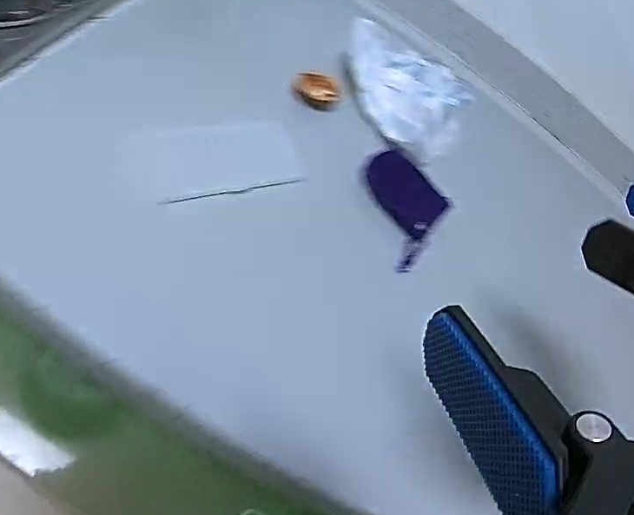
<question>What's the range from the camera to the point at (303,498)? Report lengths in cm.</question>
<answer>That's 26.9 cm.</answer>
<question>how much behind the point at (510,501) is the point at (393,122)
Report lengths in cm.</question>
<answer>The point at (393,122) sits 35.2 cm further back.</answer>
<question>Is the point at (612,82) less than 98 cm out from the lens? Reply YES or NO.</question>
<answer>YES</answer>
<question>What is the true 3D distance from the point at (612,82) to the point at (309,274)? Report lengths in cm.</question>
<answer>Estimated: 52.2 cm.</answer>
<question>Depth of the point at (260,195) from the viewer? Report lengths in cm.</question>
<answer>Around 34.5 cm.</answer>
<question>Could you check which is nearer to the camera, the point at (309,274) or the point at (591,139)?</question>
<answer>That's the point at (309,274).</answer>
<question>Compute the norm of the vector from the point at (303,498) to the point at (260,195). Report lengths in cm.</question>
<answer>Approximately 19.0 cm.</answer>
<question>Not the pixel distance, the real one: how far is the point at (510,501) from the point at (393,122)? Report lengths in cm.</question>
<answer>38.6 cm</answer>
